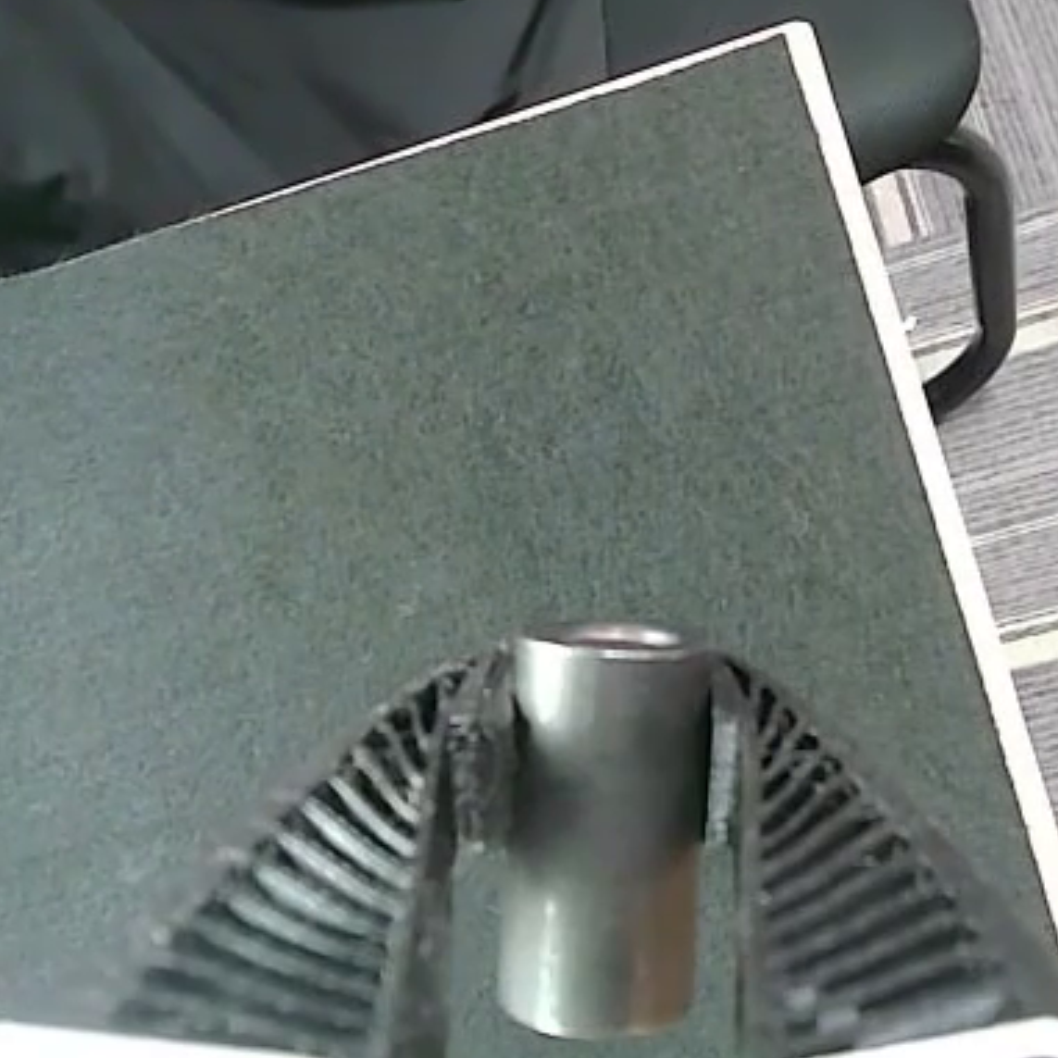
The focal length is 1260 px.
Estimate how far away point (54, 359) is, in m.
0.297
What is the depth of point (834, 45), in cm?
62.8
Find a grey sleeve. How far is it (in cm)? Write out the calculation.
Location: (601, 831)
Edge pixels: (505, 822), (704, 840)
Size in pixels = √((704 − 505)² + (840 − 822)²) = 200 px
Real size ≈ 2.0 cm
Distance = focal length × real size / size in pixels = 1260 × 2.0 / 200 = 12.6 cm
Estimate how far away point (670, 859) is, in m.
0.127
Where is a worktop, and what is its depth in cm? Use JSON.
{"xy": [165, 537], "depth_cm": 28.6}
